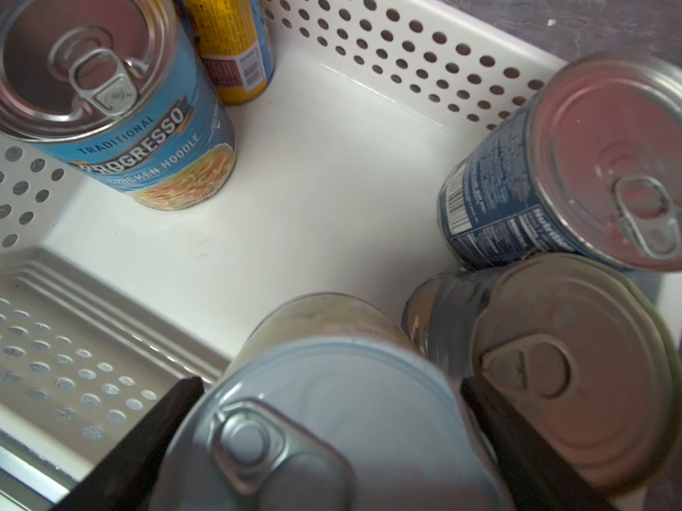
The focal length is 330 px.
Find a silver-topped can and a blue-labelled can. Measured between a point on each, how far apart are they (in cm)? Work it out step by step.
Silver-topped can: pixel (610, 174), depth ≈ 13.2 cm
Blue-labelled can: pixel (77, 68), depth ≈ 13.5 cm
Difference across the image ≈ 21.7 cm
Depth difference = 13.5 − 13.2 = 0.3 cm
Total distance = √(difference across the image² + depth difference²) = √(21.7² + 0.3²) = 21.7 cm
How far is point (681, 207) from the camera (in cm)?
13.0
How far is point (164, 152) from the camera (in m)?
0.160
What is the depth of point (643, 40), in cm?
27.8
